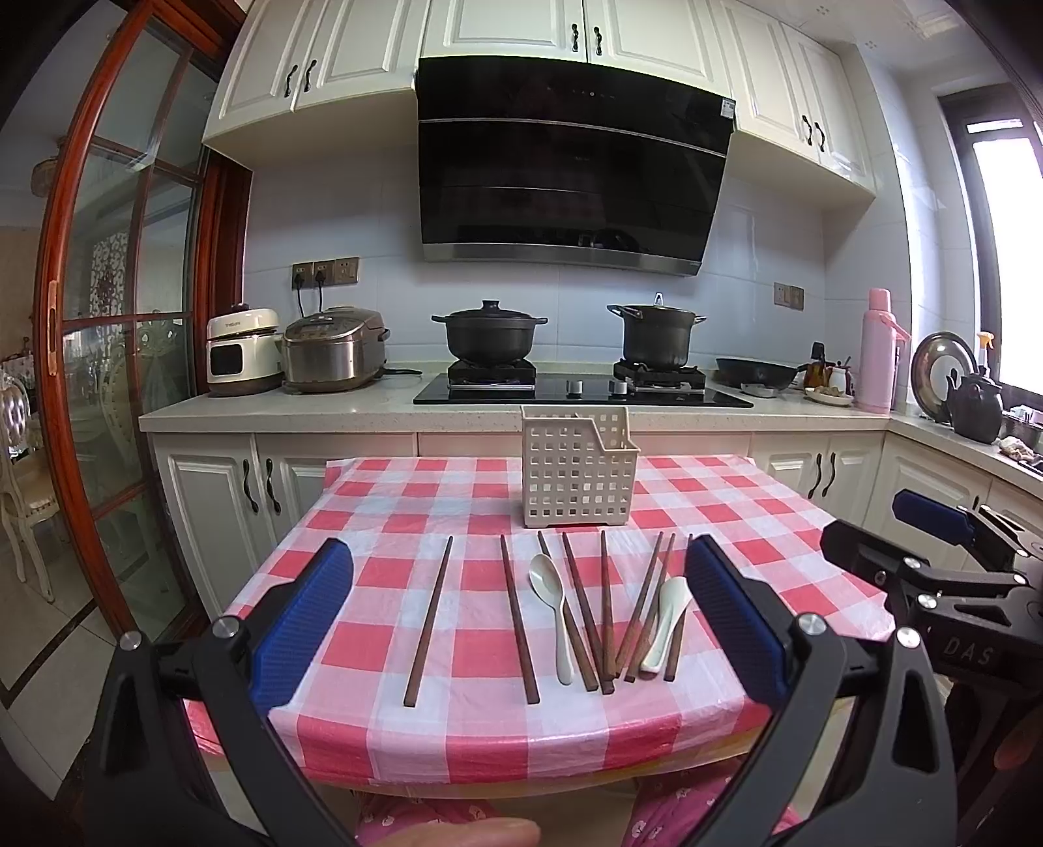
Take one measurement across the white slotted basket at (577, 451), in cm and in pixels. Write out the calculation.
Actual size ≈ 14.3 cm
Edge pixels: (522, 467), (635, 466)
Size in pixels = √((635 - 522)² + (467 - 466)²) = 113 px
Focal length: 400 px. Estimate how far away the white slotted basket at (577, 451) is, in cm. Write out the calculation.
Distance from the camera = focal length · actual size / size in pixels = 400 · 14.3 / 113 = 50.6 cm
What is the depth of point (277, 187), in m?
1.089
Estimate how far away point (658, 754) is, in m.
0.221
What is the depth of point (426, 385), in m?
1.041
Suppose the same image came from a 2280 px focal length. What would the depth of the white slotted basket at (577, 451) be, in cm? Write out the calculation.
Distance from the camera = focal length · actual size / size in pixels = 2280 · 14.3 / 113 = 288.5 cm
